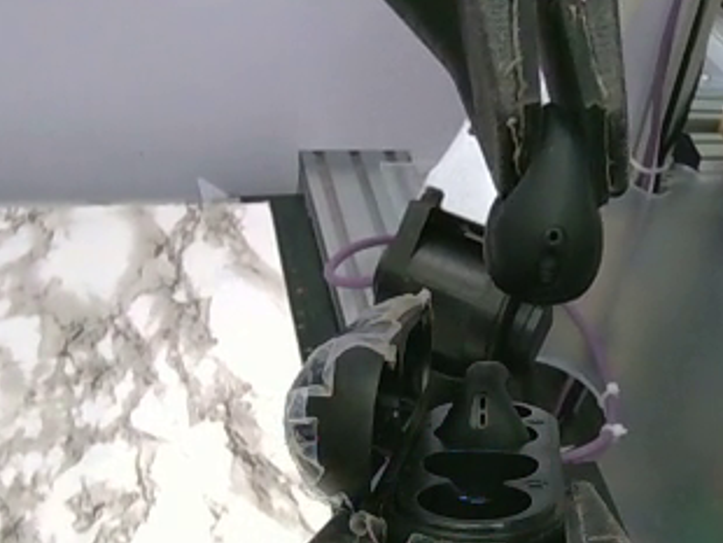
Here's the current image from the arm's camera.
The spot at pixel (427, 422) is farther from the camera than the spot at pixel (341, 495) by 0.9in.
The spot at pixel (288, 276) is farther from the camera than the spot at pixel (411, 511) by 21.5in.
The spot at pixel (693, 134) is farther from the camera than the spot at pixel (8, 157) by 6.0in.
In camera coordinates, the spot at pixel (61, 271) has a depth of 25.4in.
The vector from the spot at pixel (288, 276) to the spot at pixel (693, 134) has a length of 18.0in.
